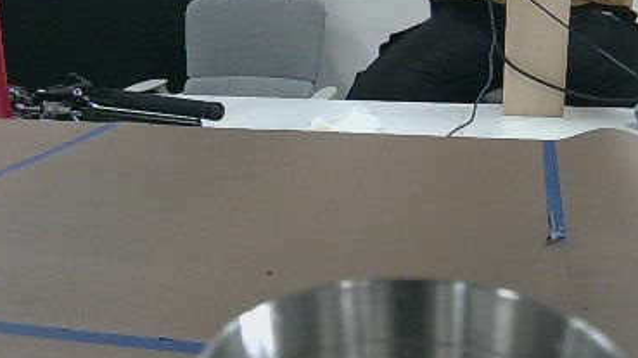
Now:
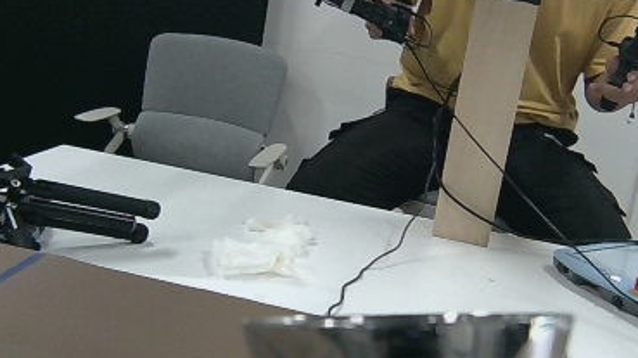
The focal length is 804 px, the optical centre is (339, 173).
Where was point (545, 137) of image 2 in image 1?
[603, 15]
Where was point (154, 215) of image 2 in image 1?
[219, 116]
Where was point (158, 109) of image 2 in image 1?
[203, 74]
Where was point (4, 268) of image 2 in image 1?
[79, 134]
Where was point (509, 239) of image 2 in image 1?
[584, 110]
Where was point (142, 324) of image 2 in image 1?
[228, 153]
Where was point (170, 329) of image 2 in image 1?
[257, 154]
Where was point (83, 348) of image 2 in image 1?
[173, 171]
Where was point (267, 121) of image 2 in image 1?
[313, 68]
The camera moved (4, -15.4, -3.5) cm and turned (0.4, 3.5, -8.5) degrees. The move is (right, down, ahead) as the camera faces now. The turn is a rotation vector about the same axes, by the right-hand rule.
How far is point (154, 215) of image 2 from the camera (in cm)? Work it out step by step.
Same point in image 1: (219, 116)
Lens distortion: small
Without the rotation = (219, 116) rotated by (-0.4, -3.5, 8.5) degrees = (178, 100)
Parallax in y = 100 - 215 = -115 px
Pixels from centre = 100 - 173 = -73 px
Depth = (focal length * move down - pixels from centre * move ahead) / parallax = (804 * (-15.4) - (-73) * (-3.5)) / (-115) = (-12381.6 - 255.5) / (-115) = -12637.1 / (-115) = 109.9 cm
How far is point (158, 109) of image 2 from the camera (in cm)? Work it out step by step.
Same point in image 1: (203, 74)
Lens distortion: small
Without the rotation = (203, 74) rotated by (-0.4, -3.5, 8.5) degrees = (168, 56)
Parallax in y = 56 - 109 = -53 px
Pixels from centre = 56 - 173 = -117 px
Depth = (focal length * move down - pixels from centre * move ahead) / parallax = (804 * (-15.4) - (-117) * (-3.5)) / (-53) = (-12381.6 - 409.5) / (-53) = -12791.1 / (-53) = 241.3 cm
